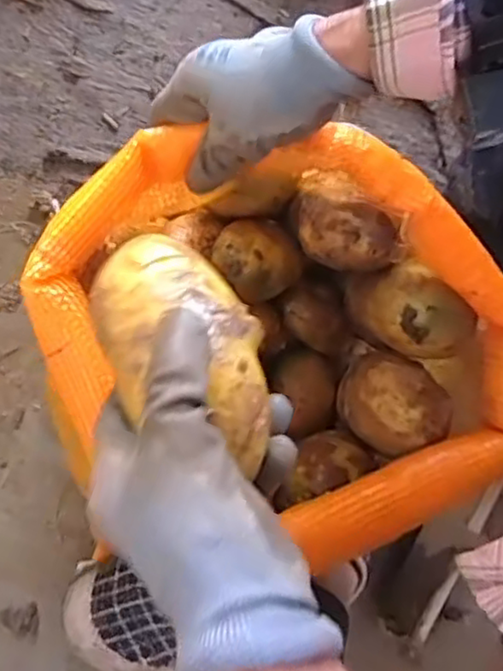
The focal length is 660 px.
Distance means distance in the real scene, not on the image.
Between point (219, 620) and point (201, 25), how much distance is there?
615mm

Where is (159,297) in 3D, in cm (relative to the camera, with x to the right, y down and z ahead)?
(-4.6, -2.0, 31.7)

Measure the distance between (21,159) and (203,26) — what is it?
9.81 inches

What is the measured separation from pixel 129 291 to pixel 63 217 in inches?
3.77

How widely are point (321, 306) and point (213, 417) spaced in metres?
0.250

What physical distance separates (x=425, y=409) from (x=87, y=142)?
414 mm

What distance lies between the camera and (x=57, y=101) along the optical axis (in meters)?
0.642

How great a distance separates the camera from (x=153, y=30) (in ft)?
2.186

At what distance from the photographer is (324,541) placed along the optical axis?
42.7 centimetres

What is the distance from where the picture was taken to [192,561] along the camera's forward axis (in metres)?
0.250

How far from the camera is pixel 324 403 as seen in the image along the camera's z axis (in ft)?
1.782

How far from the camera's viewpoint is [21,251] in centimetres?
61.7

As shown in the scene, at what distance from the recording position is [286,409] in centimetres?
33.8

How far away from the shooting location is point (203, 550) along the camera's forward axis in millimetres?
250

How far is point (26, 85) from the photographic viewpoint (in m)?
0.638

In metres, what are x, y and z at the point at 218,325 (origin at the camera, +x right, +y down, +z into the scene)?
(-0.017, -0.007, 0.308)

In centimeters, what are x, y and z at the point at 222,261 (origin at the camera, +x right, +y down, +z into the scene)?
(-2.3, -5.6, 47.5)

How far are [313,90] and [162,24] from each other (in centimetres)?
41.2
